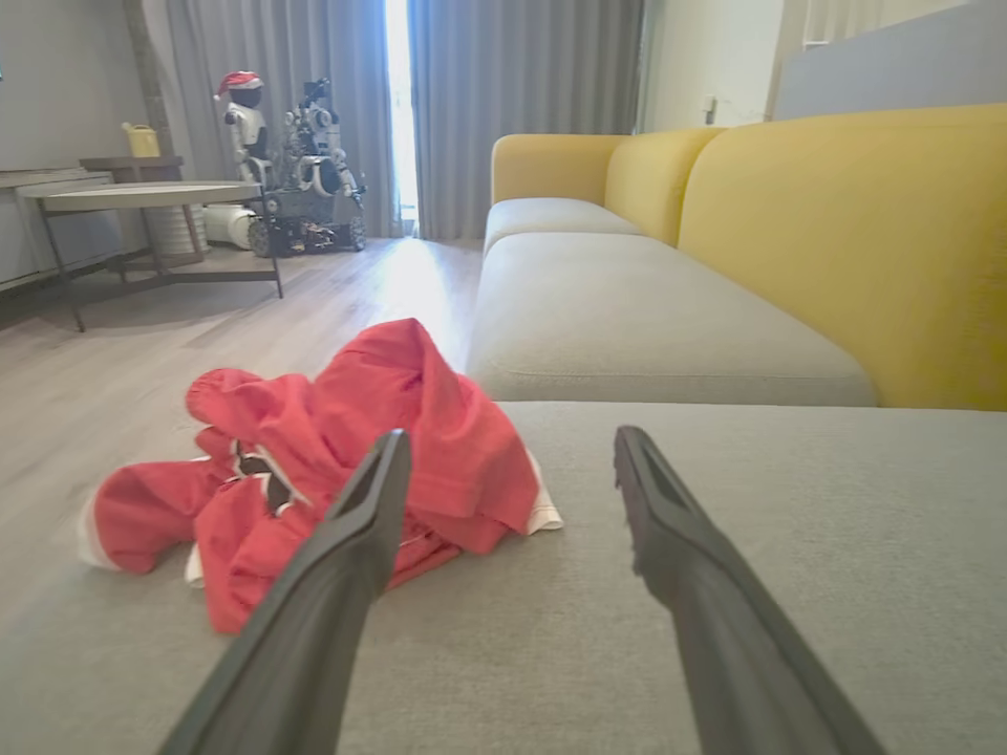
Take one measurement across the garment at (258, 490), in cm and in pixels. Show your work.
Real size ≈ 26.2 cm
Edge pixels: (81, 543), (507, 418)
Size in the image = √((507 - 81)² + (543 - 418)²) = 444 px
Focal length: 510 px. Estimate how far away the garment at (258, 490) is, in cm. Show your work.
Depth = focal length · real size / size in the image = 510 · 26.2 / 444 = 30.1 cm
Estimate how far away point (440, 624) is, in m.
0.26
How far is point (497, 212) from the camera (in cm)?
238.0
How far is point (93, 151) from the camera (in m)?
2.55
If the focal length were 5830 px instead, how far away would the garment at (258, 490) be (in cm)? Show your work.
Depth = focal length · real size / size in the image = 5830 · 26.2 / 444 = 344.0 cm
